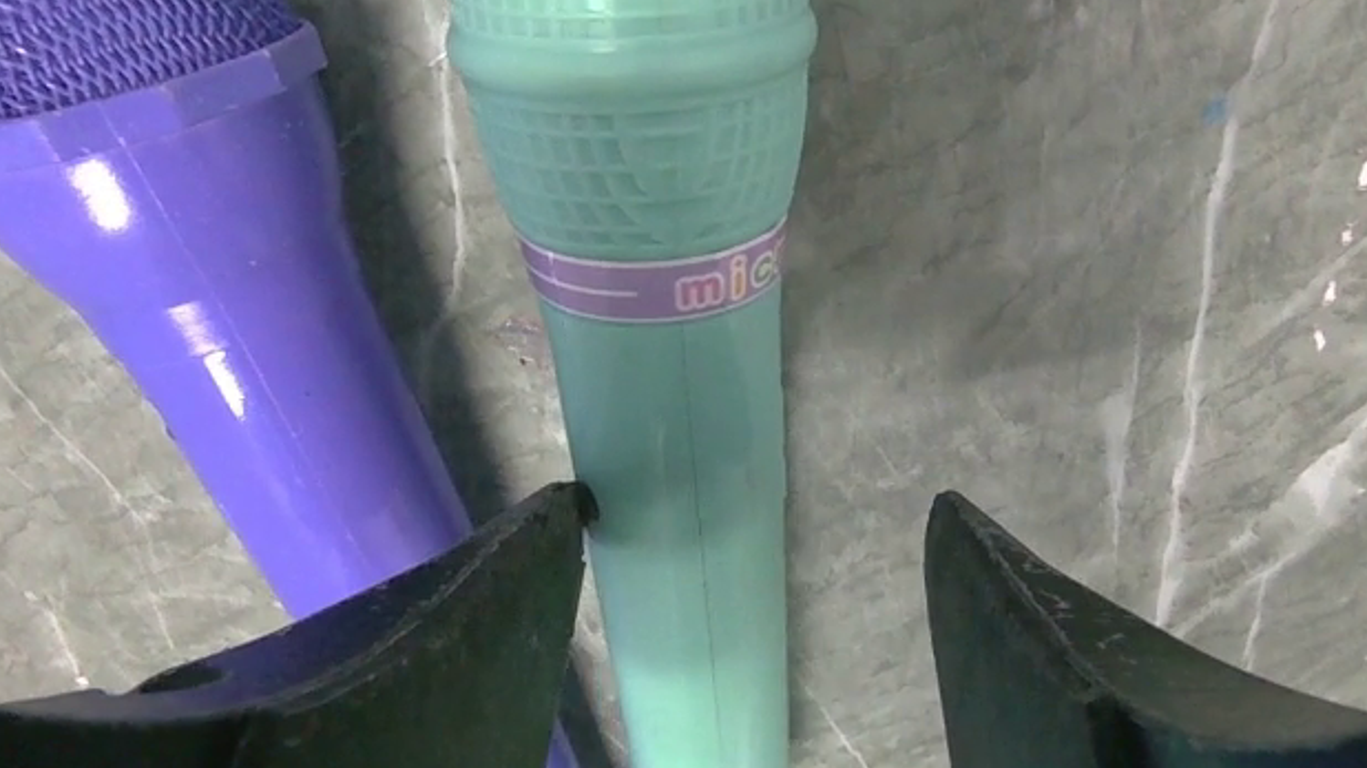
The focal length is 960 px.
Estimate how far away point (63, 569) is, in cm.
20.0
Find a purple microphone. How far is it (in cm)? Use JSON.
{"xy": [89, 54], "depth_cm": 10.4}
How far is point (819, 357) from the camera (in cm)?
17.0
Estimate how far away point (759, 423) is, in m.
0.142
